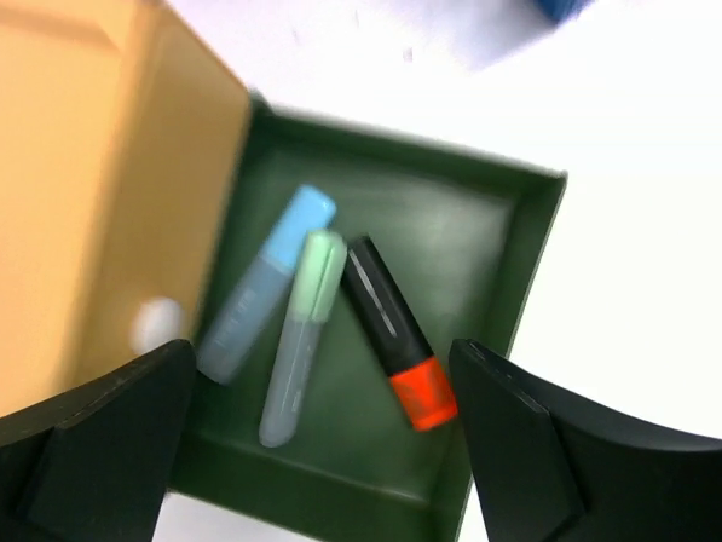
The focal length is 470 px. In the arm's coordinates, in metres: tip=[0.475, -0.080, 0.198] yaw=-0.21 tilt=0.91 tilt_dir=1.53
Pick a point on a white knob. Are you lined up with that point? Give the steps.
White knob: pixel (156, 326)
Where the gripper would land if lowered straight down: (367, 329)
Error right in the image: about -0.055 m
Error up in the image: about 0.008 m
Image right, in the arm's axes = (cos(yaw), sin(yaw)) = (cos(-0.21), sin(-0.21)) = (0.978, -0.208)
Image up, in the arm's axes = (-sin(yaw), cos(yaw)) = (0.208, 0.978)
Move = error right * image right + error up * image up = -0.055 * (0.978, -0.208) + 0.008 * (0.208, 0.978) = (-0.052, 0.019) m
Goal = tip + move = (0.475, -0.080) + (-0.052, 0.019) = (0.423, -0.061) m
Distance to move = sqrt((-0.052)^2 + 0.019^2) = 0.055 m
Lined up (within 0.02 m)? 0.055 >= 0.02, so no
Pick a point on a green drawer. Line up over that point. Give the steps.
Green drawer: pixel (457, 220)
Where the gripper would land if lowered straight down: (367, 329)
Error right in the image: about 0.047 m
Error up in the image: about 0.058 m
Image right, in the arm's axes = (cos(yaw), sin(yaw)) = (cos(-0.21), sin(-0.21)) = (0.978, -0.208)
Image up, in the arm's axes = (-sin(yaw), cos(yaw)) = (0.208, 0.978)
Move = error right * image right + error up * image up = 0.047 * (0.978, -0.208) + 0.058 * (0.208, 0.978) = (0.058, 0.047) m
Goal = tip + move = (0.475, -0.080) + (0.058, 0.047) = (0.533, -0.033) m
Distance to move = sqrt(0.058^2 + 0.047^2) = 0.075 m
Lined up already (within 0.02 m)? 0.075 >= 0.02, so no
